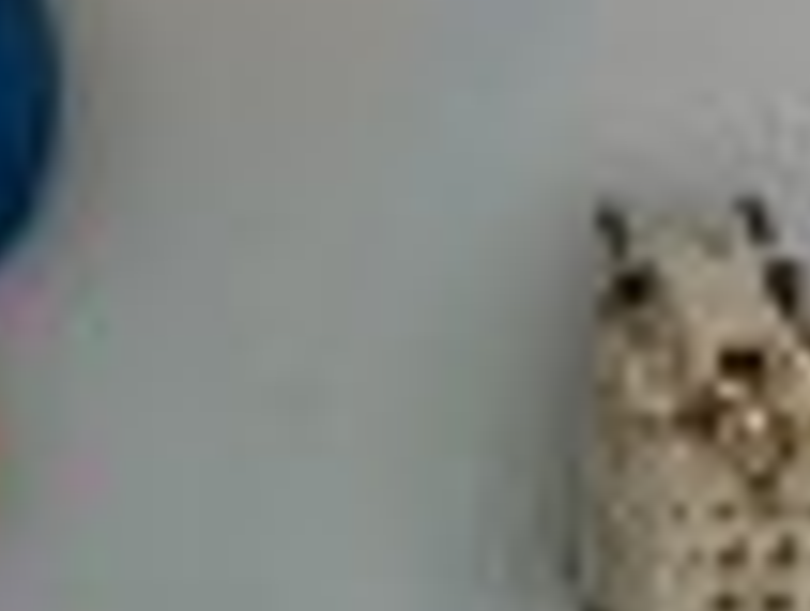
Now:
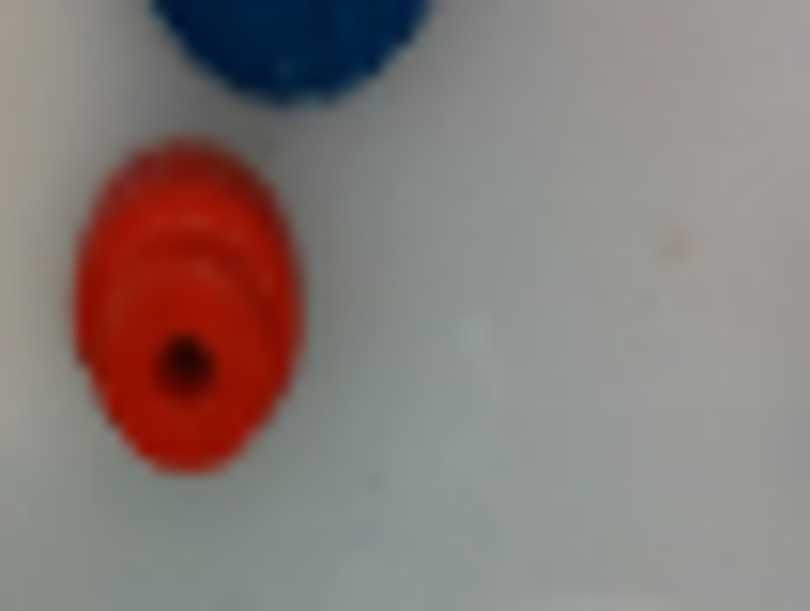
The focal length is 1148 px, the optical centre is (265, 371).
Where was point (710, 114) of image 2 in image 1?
out of view
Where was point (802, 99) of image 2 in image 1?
out of view
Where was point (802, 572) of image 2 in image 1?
out of view
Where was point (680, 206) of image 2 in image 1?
out of view
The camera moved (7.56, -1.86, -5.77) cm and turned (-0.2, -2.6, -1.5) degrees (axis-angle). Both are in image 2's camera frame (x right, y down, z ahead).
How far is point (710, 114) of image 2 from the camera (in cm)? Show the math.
In image 1: out of view, so can't triangulate
Depth by eye ≈ 30.0 cm
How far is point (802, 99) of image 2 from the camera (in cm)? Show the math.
In image 1: out of view, so can't triangulate
Depth by eye ≈ 29.6 cm
